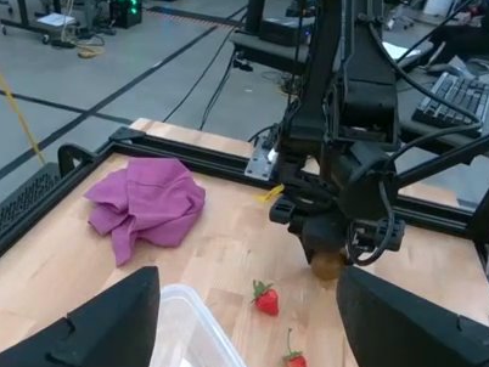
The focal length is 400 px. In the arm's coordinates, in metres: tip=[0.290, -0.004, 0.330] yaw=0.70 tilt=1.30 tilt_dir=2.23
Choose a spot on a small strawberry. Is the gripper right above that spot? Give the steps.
Small strawberry: at (265, 295)
Where the gripper would land: below the picture
Offset right in the picture ≈ 0.096 m
Offset up in the picture ≈ 0.293 m
Picture right, in the arm's axes = (cos(yaw), sin(yaw)) = (cos(0.70), sin(0.70)) = (0.765, 0.644)
Picture up, in the arm's axes = (-sin(yaw), cos(yaw)) = (-0.644, 0.765)
Move = offset right × picture right + offset up × picture up = 0.096 × (0.765, 0.644) + 0.293 × (-0.644, 0.765) = (-0.115, 0.286) m
Goal = tip + move = (0.290, -0.004) + (-0.115, 0.286) = (0.175, 0.282) m
Length of the move = √((-0.115)² + 0.286²) = 0.308 m
Lined up (within 0.02 m)? 0.308 ≥ 0.02, so no
